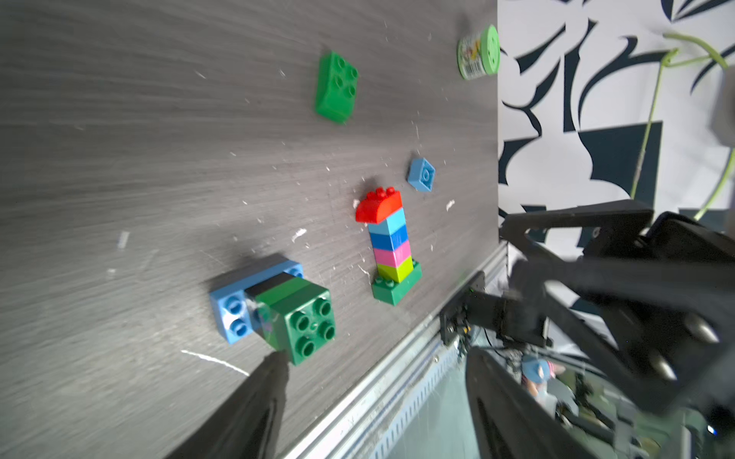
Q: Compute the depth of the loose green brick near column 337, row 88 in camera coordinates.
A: 228 mm.
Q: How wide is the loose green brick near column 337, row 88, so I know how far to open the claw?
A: 36 mm.
